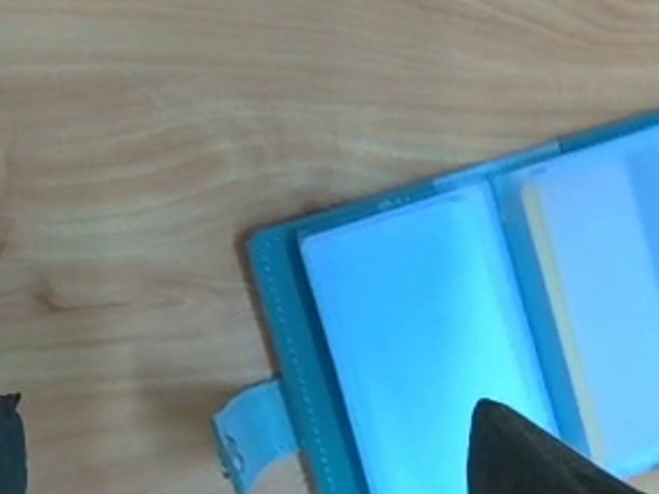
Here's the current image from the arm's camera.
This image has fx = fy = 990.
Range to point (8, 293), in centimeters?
26.0
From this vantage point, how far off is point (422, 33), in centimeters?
29.7
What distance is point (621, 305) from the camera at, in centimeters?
29.8
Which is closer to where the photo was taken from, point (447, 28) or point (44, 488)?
point (44, 488)
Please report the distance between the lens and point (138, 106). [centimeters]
27.2
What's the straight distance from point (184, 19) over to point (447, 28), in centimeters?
7.8
